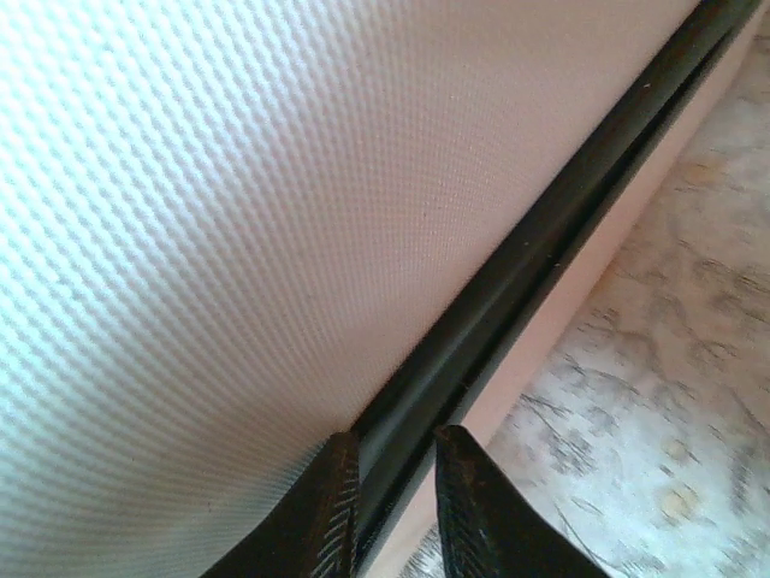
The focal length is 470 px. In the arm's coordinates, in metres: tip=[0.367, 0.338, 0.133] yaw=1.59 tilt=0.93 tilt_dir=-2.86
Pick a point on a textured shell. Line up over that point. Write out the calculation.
Textured shell: pixel (241, 217)
Spot straight below the gripper: (419, 456)
Offset right in the picture ~ -0.001 m
Offset up in the picture ~ 0.023 m
Picture right, in the arm's axes = (cos(yaw), sin(yaw)) = (cos(1.59), sin(1.59)) = (-0.019, 1.000)
Picture up, in the arm's axes = (-sin(yaw), cos(yaw)) = (-1.000, -0.019)
Move = offset right * picture right + offset up * picture up = -0.001 * (-0.019, 1.000) + 0.023 * (-1.000, -0.019) = (-0.023, -0.001) m
Goal = tip + move = (0.367, 0.338) + (-0.023, -0.001) = (0.344, 0.337) m
Length of the move = sqrt((-0.023)**2 + (-0.001)**2) = 0.023 m
Lined up before moving (within 0.02 m)? 0.023 >= 0.02, so no
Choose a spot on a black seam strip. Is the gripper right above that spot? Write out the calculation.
Black seam strip: pixel (542, 241)
Spot straight below the gripper: (419, 456)
Offset right in the picture ~ 0.035 m
Offset up in the picture ~ 0.052 m
Picture right, in the arm's axes = (cos(yaw), sin(yaw)) = (cos(1.59), sin(1.59)) = (-0.019, 1.000)
Picture up, in the arm's axes = (-sin(yaw), cos(yaw)) = (-1.000, -0.019)
Move = offset right * picture right + offset up * picture up = 0.035 * (-0.019, 1.000) + 0.052 * (-1.000, -0.019) = (-0.053, 0.034) m
Goal = tip + move = (0.367, 0.338) + (-0.053, 0.034) = (0.314, 0.372) m
Length of the move = sqrt((-0.053)**2 + 0.034**2) = 0.063 m
Lined up (within 0.02 m)? 0.063 >= 0.02, so no
